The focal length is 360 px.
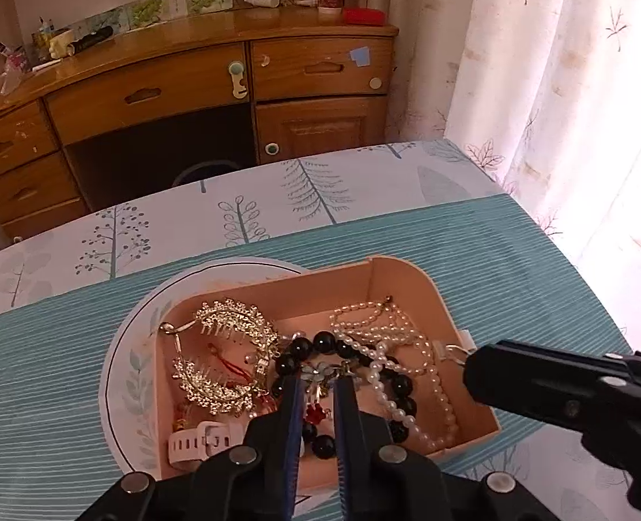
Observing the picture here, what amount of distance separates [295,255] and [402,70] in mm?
658

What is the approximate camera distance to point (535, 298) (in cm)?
26.7

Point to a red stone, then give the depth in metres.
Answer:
[316, 414], 0.196 metres

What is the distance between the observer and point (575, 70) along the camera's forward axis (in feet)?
1.023

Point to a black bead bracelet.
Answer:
[323,345]

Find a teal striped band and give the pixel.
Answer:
[41,406]

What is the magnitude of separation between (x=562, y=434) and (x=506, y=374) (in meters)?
0.166

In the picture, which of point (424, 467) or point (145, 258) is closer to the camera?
point (424, 467)

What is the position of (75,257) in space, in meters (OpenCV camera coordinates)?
(-0.242, -0.007, 0.289)

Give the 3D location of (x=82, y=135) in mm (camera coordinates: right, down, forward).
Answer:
(-573, -318, 680)

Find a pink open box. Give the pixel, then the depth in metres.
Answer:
(423,297), 0.223 metres

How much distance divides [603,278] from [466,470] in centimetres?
34.1

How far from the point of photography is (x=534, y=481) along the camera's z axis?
16.7 cm

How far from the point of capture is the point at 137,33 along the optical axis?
2.676 feet

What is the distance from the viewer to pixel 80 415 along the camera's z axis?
0.190m

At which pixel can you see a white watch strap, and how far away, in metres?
(202,440), 0.140 metres

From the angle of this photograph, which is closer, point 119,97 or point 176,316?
point 176,316

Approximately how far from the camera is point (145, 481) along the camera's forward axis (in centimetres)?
6.1

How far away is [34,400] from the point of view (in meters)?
0.191

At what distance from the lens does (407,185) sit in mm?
361

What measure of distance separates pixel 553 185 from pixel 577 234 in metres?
0.079

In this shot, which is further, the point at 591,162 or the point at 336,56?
the point at 336,56
